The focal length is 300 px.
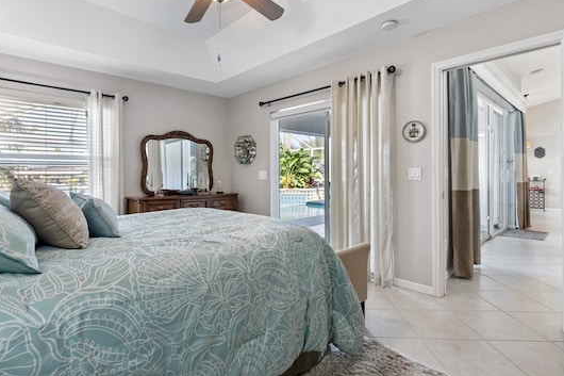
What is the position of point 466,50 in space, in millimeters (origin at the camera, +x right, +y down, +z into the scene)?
(1582, -1184, 2687)

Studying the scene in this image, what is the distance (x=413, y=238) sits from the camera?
3.06m

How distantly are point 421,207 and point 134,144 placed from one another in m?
3.59

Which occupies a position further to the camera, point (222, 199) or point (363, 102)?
point (222, 199)

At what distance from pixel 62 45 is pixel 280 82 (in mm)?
2563

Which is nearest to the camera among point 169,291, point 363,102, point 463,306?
point 169,291

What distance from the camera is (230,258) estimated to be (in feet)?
4.28

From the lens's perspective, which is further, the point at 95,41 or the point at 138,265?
the point at 95,41

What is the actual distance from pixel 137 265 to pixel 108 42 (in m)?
3.05

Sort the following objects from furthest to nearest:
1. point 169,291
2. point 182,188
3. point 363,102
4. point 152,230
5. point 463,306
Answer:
point 182,188 → point 363,102 → point 463,306 → point 152,230 → point 169,291

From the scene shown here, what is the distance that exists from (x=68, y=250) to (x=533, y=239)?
21.9ft

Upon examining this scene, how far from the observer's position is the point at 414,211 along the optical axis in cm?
305

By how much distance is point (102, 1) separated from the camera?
281 cm

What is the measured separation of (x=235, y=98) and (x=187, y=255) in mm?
4134

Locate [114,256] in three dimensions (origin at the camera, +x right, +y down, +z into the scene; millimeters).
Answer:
(-649, 263, 1122)

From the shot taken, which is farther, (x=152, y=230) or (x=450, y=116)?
(x=450, y=116)

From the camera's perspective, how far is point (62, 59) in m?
3.17

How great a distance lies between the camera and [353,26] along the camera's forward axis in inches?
108

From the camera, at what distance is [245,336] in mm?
1283

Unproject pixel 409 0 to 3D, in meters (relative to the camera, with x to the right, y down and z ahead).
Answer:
(0.97, -1.45, 2.38)

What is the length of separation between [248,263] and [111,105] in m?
3.38

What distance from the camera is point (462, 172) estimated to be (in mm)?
3510

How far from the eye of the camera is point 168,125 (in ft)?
14.1
